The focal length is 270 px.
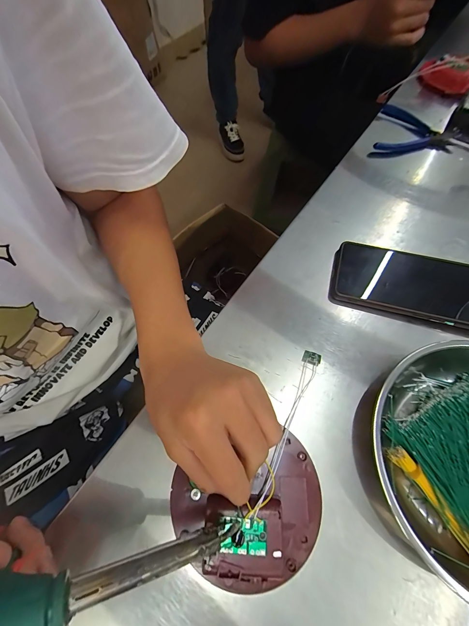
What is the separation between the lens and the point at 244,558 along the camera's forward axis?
0.196m

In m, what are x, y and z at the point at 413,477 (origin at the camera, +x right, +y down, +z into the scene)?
(0.148, 0.136, 0.223)

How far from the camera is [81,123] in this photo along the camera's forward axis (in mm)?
191

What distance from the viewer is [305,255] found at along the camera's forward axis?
0.360m

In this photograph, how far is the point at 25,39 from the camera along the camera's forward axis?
14.3cm

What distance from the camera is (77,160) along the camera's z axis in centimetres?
21.8

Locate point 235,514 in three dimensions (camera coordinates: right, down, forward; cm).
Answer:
(0.1, 15.4, 20.7)

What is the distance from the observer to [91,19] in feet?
0.487

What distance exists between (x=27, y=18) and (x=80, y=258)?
211 mm

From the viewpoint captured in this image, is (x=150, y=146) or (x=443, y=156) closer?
(x=150, y=146)

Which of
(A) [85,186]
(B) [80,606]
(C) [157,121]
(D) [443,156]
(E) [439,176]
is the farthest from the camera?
(E) [439,176]

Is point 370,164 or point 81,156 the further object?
point 370,164

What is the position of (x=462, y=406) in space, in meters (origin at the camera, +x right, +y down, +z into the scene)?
(0.198, 0.081, 0.235)

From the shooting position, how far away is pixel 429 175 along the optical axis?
18.67 inches

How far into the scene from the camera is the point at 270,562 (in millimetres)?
196

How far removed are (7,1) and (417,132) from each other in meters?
0.501

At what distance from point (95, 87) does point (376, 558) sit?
394 millimetres

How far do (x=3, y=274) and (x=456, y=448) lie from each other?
15.10 inches

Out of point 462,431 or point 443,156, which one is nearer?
point 462,431

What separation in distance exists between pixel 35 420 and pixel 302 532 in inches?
13.70

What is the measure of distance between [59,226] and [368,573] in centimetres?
38.9

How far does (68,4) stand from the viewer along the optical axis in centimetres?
13.8

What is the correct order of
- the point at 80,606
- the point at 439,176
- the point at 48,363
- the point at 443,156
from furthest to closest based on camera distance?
the point at 439,176
the point at 443,156
the point at 48,363
the point at 80,606
